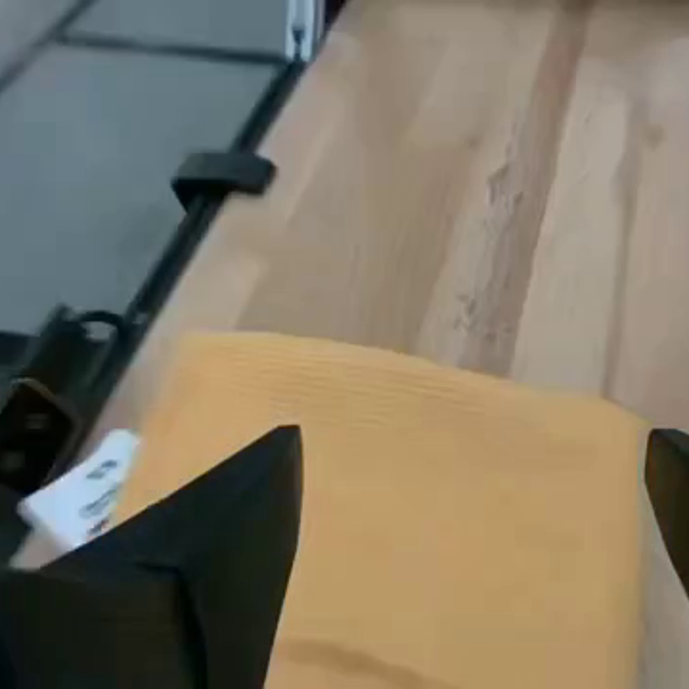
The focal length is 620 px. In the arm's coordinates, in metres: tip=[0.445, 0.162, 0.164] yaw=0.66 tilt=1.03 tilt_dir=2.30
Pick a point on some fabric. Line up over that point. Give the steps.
Fabric: at (467, 573)
Where the gripper would land: (502, 635)
Gap right in the image ≈ -0.010 m
Gap up in the image ≈ 0.021 m
Image right, in the arm's axes = (cos(yaw), sin(yaw)) = (cos(0.66), sin(0.66)) = (0.790, 0.613)
Image up, in the arm's axes = (-sin(yaw), cos(yaw)) = (-0.613, 0.790)
Move = gap right × image right + gap up × image up = -0.010 × (0.790, 0.613) + 0.021 × (-0.613, 0.790) = (-0.021, 0.010) m
Target = tip + move = (0.445, 0.162) + (-0.021, 0.010) = (0.424, 0.172) m
Length of the move = √((-0.021)² + 0.010²) = 0.023 m
Lined up already (within 0.02 m)? 0.023 ≥ 0.02, so no
